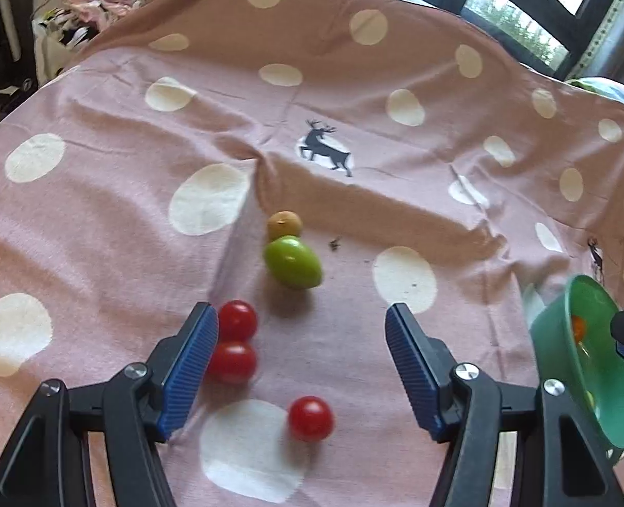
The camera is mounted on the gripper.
Q1. Estimate the camera's range to point 219,2. Measure in millimetres. Number only.
A1. 394

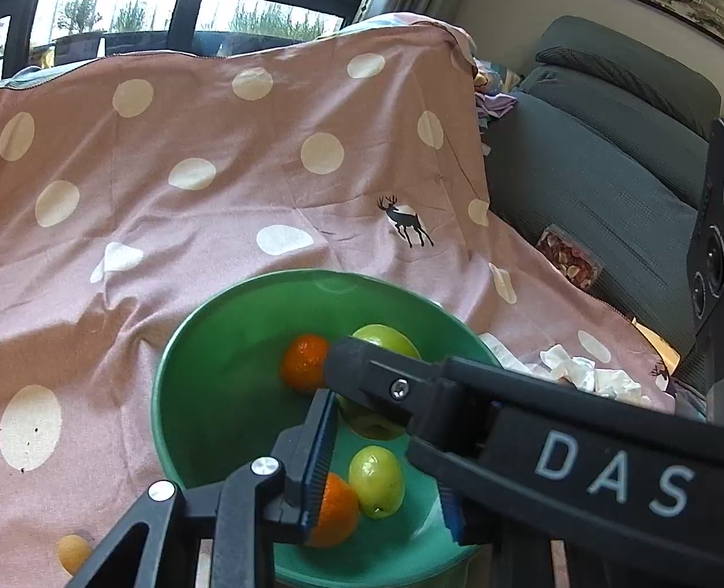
Q2. Estimate the camera's range to point 545,374. Measure in millimetres. Number only.
A2. 351

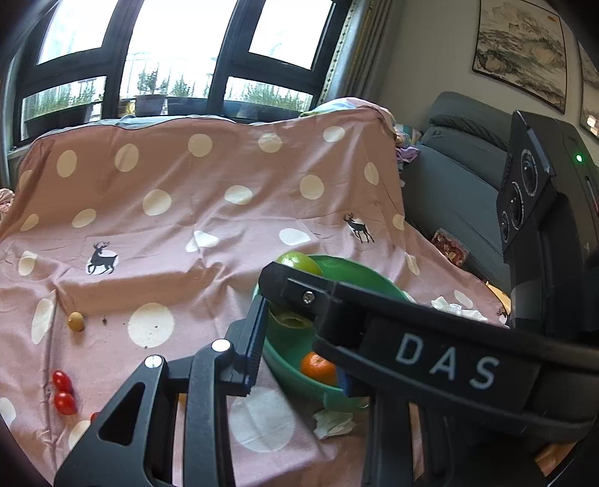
Q3. Estimate the camera's range to point 327,158. Measure in millimetres. Number only.
A3. 623

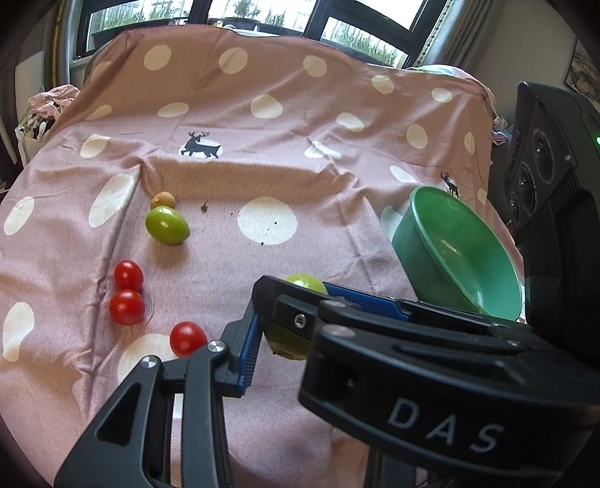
Q4. Estimate the camera's range to point 469,225. Measure in millimetres. Number only.
A4. 288

